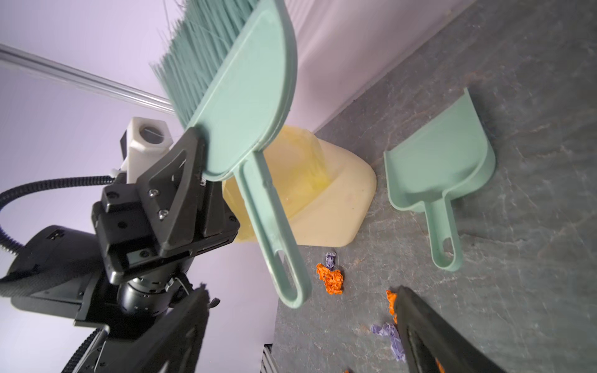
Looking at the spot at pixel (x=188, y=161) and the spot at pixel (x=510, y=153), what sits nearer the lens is the spot at pixel (x=188, y=161).
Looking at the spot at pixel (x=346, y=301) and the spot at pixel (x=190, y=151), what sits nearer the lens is the spot at pixel (x=190, y=151).
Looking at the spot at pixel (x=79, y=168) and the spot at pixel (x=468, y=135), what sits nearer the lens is the spot at pixel (x=468, y=135).
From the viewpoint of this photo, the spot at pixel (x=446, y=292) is 251 mm away.
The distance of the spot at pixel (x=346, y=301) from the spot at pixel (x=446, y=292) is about 205 mm.
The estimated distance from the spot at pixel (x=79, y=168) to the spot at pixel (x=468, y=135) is 969 mm.
